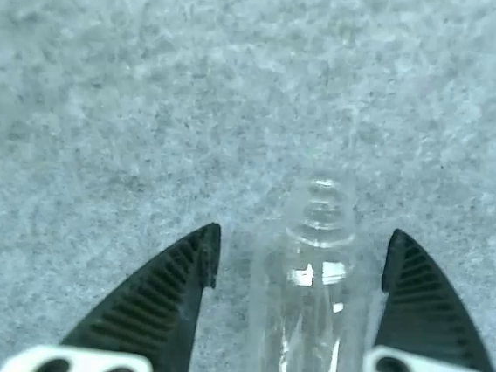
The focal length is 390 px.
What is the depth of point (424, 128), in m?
0.129
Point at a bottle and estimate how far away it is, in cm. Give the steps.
Position in the image: (313, 278)
Edge pixels: (251, 271), (376, 273)
Size in the image = sqrt((376 - 251)^2 + (273 - 271)^2) = 125 px
Physical size ≈ 4.4 cm
Distance from the camera = focal length * physical size / size in the image = 390 * 4.4 / 125 = 13.7 cm
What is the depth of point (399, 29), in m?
0.119
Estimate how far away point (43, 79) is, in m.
0.124
